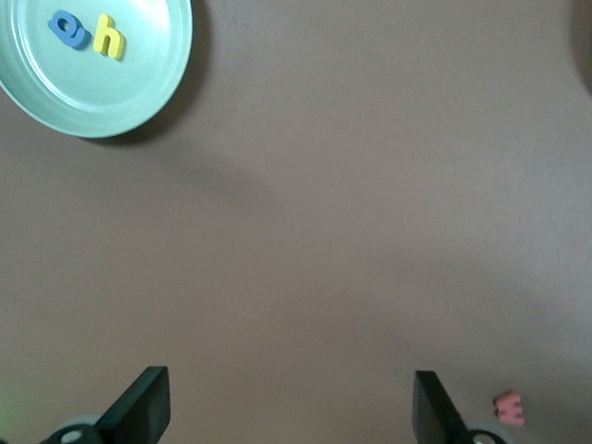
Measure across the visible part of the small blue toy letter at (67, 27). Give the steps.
True size ≈ 3.7 cm
Endpoints: (54, 14), (85, 45)
Size in the image = √((85 − 54)² + (45 − 14)²) = 44 px
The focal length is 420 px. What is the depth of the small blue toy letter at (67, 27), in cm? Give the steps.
Depth = focal length × true size ÷ size in the image = 420 × 3.7 ÷ 44 = 35.3 cm
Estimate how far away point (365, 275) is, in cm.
41.7
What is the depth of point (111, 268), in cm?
43.7
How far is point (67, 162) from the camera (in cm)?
41.4
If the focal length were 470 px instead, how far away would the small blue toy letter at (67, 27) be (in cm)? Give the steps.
Depth = focal length × true size ÷ size in the image = 470 × 3.7 ÷ 44 = 39.5 cm
